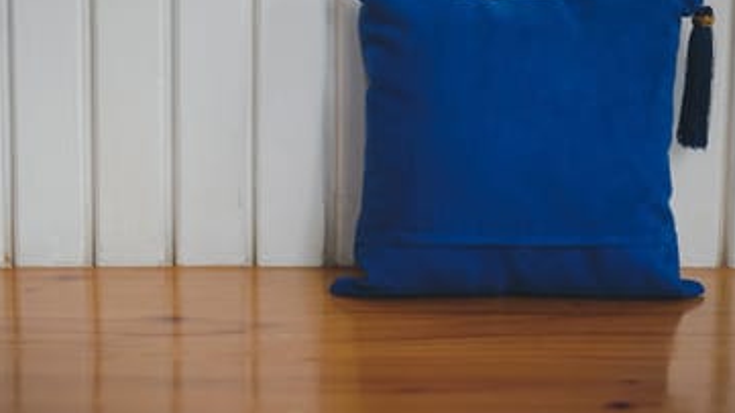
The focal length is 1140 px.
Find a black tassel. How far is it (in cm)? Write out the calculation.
Position in the image: (697, 82)
Edge pixels: (691, 147), (705, 7)
Span in the image = √((705 − 691)² + (147 − 7)²) = 141 px
Real span ≈ 17.3 cm
Distance from the camera = focal length × real span ÷ span in the image = 1140 × 17.3 ÷ 141 = 139.9 cm
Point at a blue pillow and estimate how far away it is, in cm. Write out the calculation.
Position in the image: (520, 143)
Edge pixels: (365, 180), (707, 98)
Span in the image = √((707 − 365)² + (180 − 98)²) = 352 px
Real span ≈ 40.0 cm
Distance from the camera = focal length × real span ÷ span in the image = 1140 × 40.0 ÷ 352 = 129.5 cm
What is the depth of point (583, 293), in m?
1.332
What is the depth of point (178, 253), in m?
1.477
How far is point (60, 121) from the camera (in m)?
1.447
